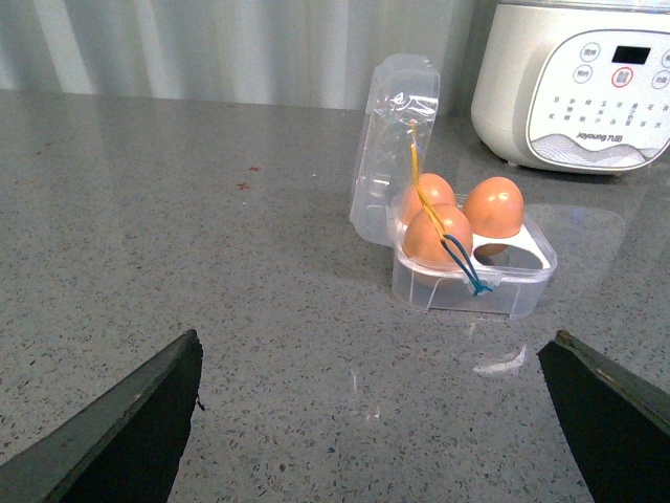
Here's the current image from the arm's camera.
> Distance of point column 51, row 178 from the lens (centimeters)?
40.9 cm.
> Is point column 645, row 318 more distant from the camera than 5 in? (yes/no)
Yes.
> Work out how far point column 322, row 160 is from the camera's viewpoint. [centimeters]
48.8 cm.
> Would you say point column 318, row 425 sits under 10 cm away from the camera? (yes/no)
No.
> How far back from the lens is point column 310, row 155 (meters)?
0.500 m.
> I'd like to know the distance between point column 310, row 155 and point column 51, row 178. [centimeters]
27.0 cm.
